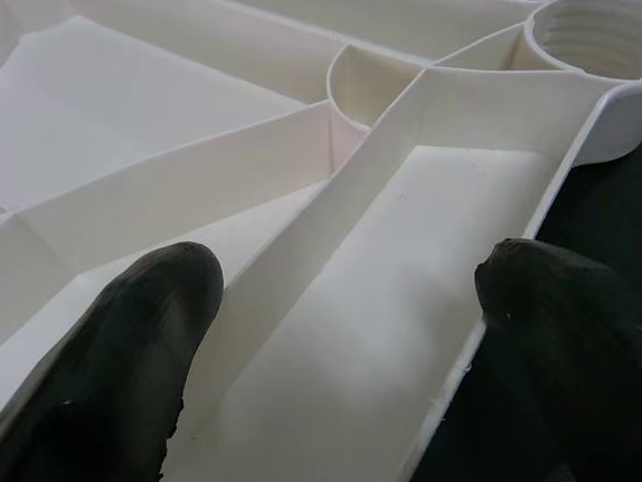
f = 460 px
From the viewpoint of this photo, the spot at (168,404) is 0.08 m away.
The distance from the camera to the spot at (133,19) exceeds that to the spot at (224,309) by 0.11 m.
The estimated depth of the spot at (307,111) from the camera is 0.15 m.
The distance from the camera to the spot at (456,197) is 0.15 m.
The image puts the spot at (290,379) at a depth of 0.12 m.
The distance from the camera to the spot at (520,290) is 0.08 m.
